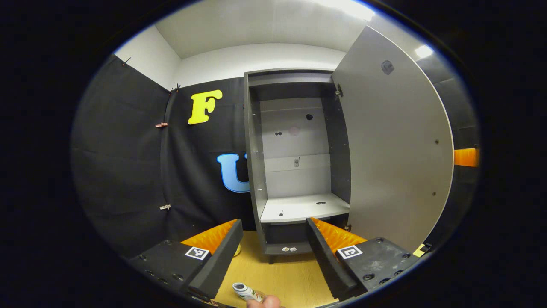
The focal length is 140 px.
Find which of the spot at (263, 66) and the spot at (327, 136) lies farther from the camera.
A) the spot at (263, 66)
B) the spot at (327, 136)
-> A
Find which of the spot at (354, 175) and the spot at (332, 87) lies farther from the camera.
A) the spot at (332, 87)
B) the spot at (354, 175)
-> A
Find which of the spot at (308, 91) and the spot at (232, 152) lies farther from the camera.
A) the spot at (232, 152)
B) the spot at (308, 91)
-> A
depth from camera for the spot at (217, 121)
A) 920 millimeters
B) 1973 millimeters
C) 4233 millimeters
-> A
